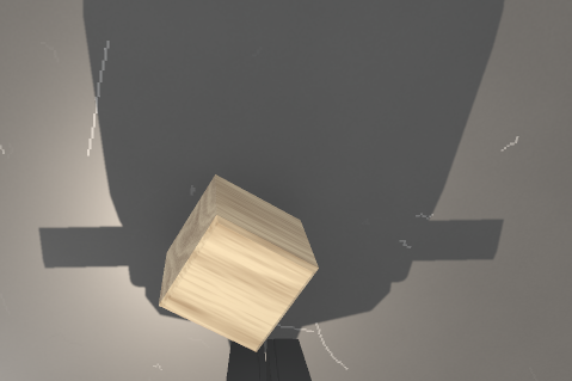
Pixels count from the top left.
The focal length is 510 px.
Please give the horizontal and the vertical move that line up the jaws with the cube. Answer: left: 0.8 centimetres; up: 3.9 centimetres
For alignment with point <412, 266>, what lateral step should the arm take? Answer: right: 4.1 centimetres
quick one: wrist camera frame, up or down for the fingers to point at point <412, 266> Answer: up
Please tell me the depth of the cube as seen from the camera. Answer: around 10.8 centimetres
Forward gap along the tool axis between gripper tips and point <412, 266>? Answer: around 1.5 centimetres
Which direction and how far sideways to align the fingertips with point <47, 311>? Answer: left: 6.0 centimetres
